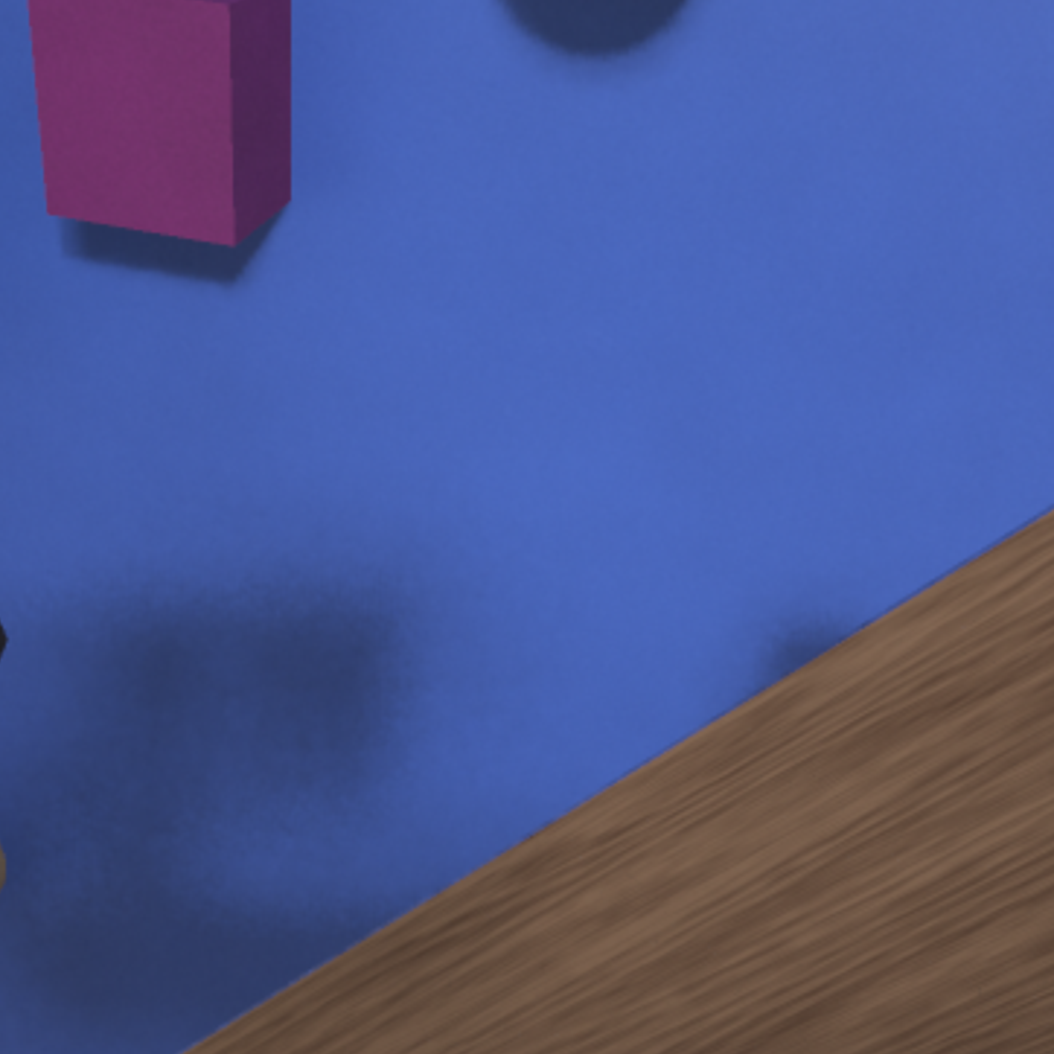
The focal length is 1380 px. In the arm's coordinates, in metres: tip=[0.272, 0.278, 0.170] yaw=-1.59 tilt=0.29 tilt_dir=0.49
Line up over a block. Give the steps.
Block: at (161, 94)
Spot straight below the gripper: (748, 181)
Offset right in the image ≈ -0.080 m
Offset up in the image ≈ 0.014 m
Image right, in the arm's axes = (cos(yaw), sin(yaw)) = (cos(-1.59), sin(-1.59)) = (-0.019, -1.000)
Image up, in the arm's axes = (-sin(yaw), cos(yaw)) = (1.000, -0.019)
Move = offset right · image right + offset up · image up = -0.080 · (-0.019, -1.000) + 0.014 · (1.000, -0.019) = (0.016, 0.080) m
Target = tip + move = (0.272, 0.278) + (0.016, 0.080) = (0.288, 0.358) m
Length of the move = √(0.016² + 0.080²) = 0.082 m
Lined up before moving (within 0.02 m)? 0.082 ≥ 0.02, so no
